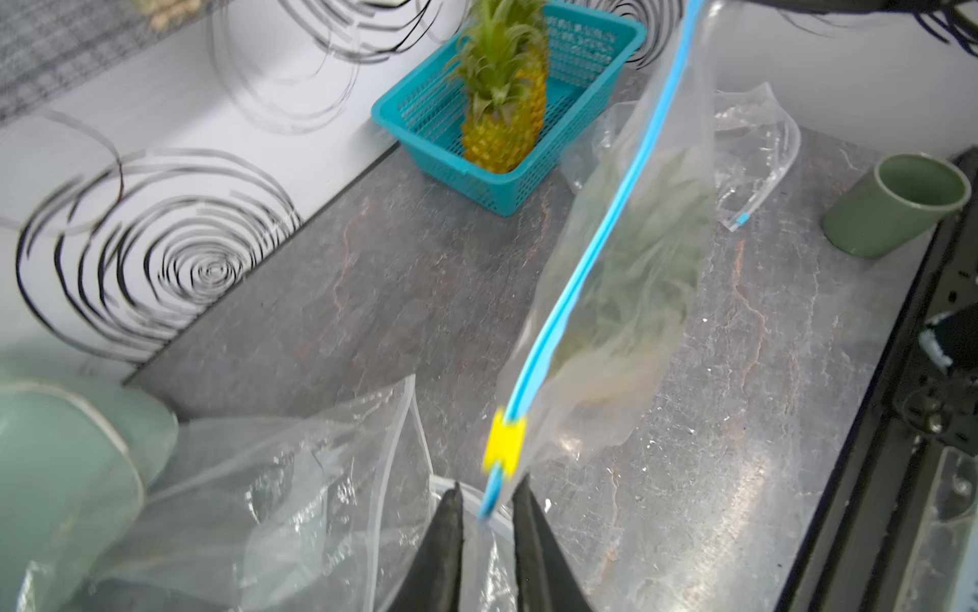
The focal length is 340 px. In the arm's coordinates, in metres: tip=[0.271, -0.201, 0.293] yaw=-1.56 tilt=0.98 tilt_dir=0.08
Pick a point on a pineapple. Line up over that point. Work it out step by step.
Pineapple: at (500, 69)
Going straight down, the gripper lands at: (516, 510)
Gap right in the picture: about 0.007 m (measured in the arm's xy plane; from this camera angle, the point appears left of the landing spot)
Gap up in the picture: about 0.393 m
Picture right, in the arm's axes = (cos(yaw), sin(yaw)) = (cos(-1.56), sin(-1.56)) = (0.011, -1.000)
Picture up, in the arm's axes = (-sin(yaw), cos(yaw)) = (1.000, 0.011)
Move = gap right * picture right + gap up * picture up = 0.007 * (0.011, -1.000) + 0.393 * (1.000, 0.011) = (0.393, -0.003) m
Goal = tip + move = (0.271, -0.201) + (0.393, -0.003) = (0.664, -0.204) m
Distance to move = sqrt(0.393^2 + (-0.003)^2) = 0.393 m
Lined up already (within 0.02 m)? 0.393 >= 0.02, so no
